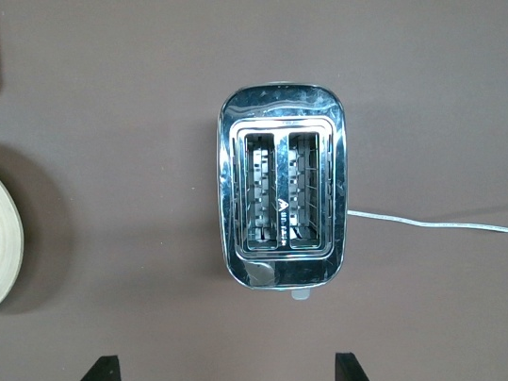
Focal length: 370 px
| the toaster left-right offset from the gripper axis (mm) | right: 48 |
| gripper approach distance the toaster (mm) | 287 |
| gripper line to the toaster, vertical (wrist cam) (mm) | up: 62 |
